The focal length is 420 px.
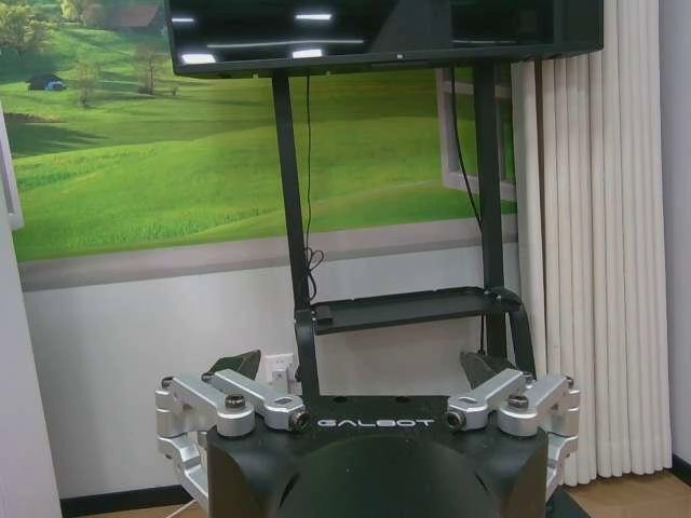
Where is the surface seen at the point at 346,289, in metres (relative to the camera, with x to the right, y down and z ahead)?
(0.017, 0.080, 1.237)

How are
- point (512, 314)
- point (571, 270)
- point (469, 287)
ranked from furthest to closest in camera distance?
1. point (469, 287)
2. point (571, 270)
3. point (512, 314)

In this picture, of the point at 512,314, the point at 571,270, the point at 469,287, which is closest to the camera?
the point at 512,314

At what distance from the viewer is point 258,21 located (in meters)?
0.886

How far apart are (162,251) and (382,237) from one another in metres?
0.624

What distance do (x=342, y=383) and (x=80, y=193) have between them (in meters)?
0.915

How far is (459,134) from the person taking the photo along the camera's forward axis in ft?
3.939

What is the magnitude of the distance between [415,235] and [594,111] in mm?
555

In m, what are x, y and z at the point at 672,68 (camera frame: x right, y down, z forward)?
(0.845, -0.495, 1.069)

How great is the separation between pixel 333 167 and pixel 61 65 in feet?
2.516

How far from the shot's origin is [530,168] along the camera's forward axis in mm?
1088

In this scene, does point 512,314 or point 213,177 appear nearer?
point 512,314

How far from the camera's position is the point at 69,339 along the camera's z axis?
120.0 cm

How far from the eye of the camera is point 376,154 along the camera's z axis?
119.3 cm

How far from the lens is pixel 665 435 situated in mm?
1184

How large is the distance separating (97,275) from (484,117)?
3.711 feet

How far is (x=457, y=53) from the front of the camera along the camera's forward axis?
93.7 cm

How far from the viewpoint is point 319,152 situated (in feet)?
3.877

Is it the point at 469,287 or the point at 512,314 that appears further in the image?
the point at 469,287

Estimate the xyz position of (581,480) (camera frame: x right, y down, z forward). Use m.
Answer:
(0.674, 0.610, 1.171)

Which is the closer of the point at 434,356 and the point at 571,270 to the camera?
the point at 571,270

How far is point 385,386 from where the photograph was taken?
1276 mm

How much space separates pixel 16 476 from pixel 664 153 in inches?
67.25
